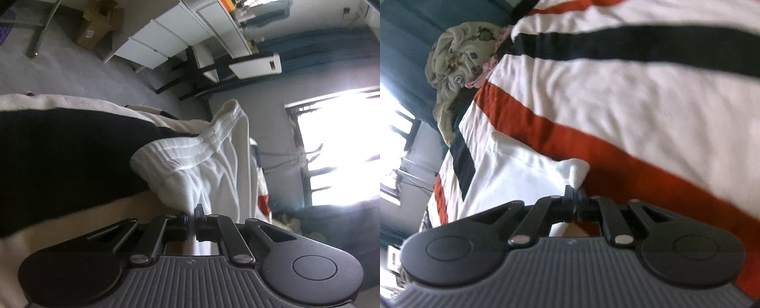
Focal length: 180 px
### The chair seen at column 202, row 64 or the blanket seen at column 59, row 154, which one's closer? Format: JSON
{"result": "blanket"}

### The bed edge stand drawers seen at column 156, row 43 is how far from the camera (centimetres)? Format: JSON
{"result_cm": 88.7}

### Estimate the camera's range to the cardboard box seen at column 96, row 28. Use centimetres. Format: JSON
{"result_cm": 69.7}

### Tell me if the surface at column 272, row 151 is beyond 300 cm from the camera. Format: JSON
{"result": false}

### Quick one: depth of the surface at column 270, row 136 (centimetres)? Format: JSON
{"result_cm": 167.8}

